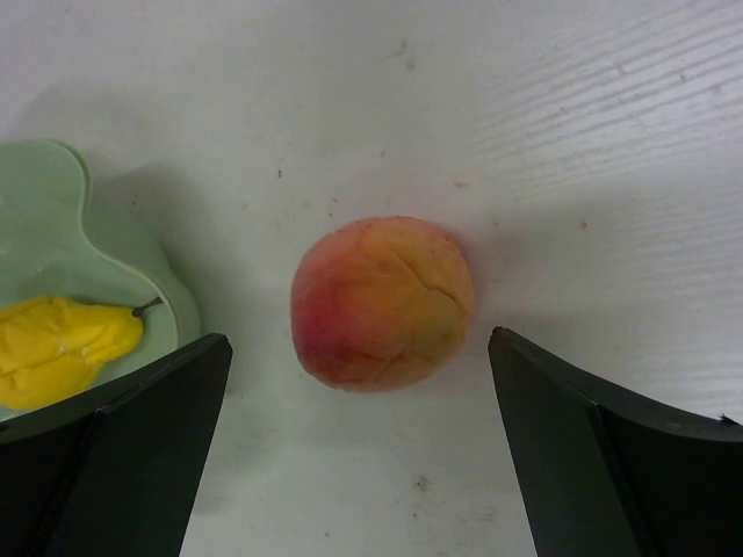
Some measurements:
1. Which way must you shift to be aligned with the yellow pear near (58, 341): left or right?
Options: right | left
left
2. how far do I still have to push forward to be even with the yellow pear near (58, 341)
Options: 5.0 centimetres | 3.0 centimetres
5.0 centimetres
